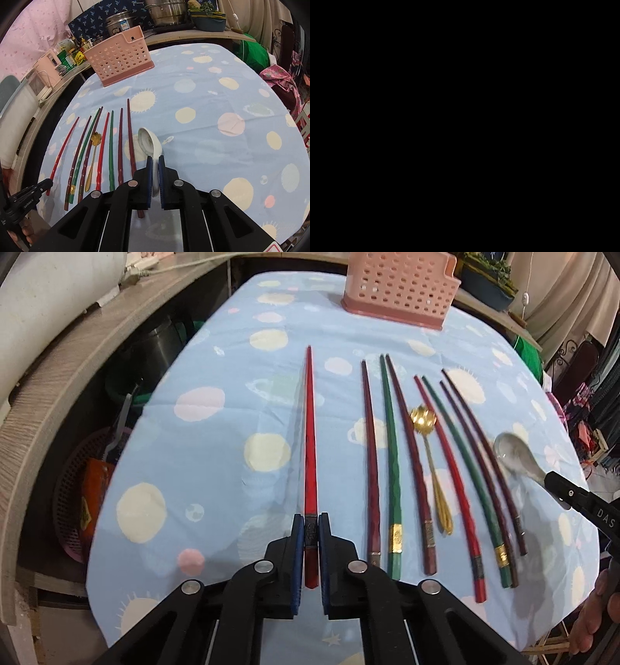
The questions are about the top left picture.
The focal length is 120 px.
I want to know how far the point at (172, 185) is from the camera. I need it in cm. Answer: 7
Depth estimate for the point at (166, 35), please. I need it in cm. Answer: 54
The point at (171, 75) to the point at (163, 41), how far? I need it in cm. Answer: 37
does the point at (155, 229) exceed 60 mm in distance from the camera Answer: Yes
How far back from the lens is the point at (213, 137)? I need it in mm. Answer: 160
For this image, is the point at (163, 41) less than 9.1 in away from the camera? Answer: No
